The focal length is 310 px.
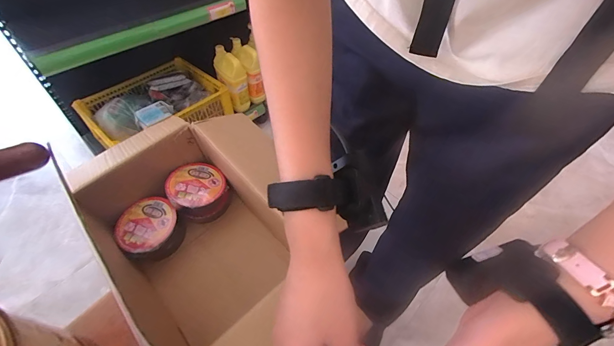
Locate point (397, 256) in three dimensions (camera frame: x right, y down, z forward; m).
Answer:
(0.155, 0.143, 0.527)

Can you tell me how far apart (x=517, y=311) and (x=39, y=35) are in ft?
4.16

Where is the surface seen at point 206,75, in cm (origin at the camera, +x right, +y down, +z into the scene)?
(-37.2, -36.2, 114.0)

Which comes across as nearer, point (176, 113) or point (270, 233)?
point (270, 233)

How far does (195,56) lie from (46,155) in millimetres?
926

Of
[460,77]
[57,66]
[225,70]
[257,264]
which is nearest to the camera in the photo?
[460,77]

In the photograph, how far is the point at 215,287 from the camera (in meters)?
0.55

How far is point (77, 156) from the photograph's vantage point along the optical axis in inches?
46.68

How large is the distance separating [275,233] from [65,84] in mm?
921

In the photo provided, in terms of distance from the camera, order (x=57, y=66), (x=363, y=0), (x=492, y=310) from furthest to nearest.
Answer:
(x=57, y=66)
(x=363, y=0)
(x=492, y=310)

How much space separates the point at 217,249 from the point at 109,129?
617mm

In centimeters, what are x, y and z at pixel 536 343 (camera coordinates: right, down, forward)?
(14.5, 10.8, 19.5)

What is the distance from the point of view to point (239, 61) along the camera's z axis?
1101 mm

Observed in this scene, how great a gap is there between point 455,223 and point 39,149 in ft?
1.84

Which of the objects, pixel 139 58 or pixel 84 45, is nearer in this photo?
pixel 84 45

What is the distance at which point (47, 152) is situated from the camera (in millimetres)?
359

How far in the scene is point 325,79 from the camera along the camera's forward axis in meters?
0.26

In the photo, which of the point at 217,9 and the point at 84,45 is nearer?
the point at 84,45

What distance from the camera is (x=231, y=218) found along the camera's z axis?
1.876 ft

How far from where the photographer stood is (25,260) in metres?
0.93

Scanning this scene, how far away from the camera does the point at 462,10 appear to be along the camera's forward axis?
311 millimetres

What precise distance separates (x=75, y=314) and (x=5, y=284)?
247mm

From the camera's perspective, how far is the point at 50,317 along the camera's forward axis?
2.635 feet
